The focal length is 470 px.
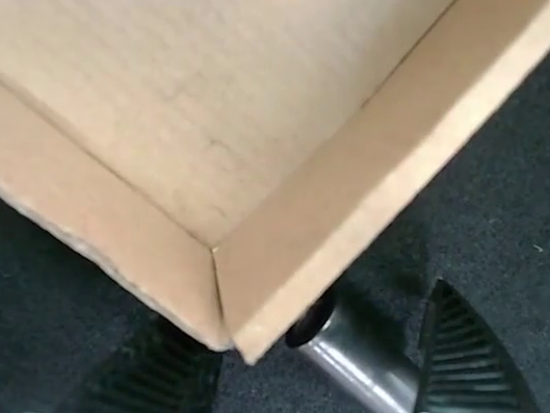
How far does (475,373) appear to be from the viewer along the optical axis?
0.09 m

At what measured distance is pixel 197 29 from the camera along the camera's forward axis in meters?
0.11

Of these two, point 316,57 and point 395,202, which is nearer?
point 395,202

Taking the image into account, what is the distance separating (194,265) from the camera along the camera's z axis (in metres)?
0.11

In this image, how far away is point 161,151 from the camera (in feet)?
0.38

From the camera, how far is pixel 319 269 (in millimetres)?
85

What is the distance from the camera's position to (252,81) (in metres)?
0.12

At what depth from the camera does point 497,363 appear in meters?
0.09

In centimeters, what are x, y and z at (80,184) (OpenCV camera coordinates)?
(-4.0, -0.5, 9.7)

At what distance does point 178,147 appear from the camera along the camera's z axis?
0.12m

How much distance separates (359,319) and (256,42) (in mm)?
72

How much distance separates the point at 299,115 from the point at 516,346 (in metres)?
0.09

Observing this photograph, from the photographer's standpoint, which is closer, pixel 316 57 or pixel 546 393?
pixel 316 57

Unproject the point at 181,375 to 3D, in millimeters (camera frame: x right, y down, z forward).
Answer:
(-18, 33, 92)

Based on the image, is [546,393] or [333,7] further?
[546,393]

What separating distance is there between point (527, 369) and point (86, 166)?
0.14 meters

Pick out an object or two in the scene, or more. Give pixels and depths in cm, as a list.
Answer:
- dark sleeve (358, 362): 11.3 cm

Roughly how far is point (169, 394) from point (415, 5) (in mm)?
105
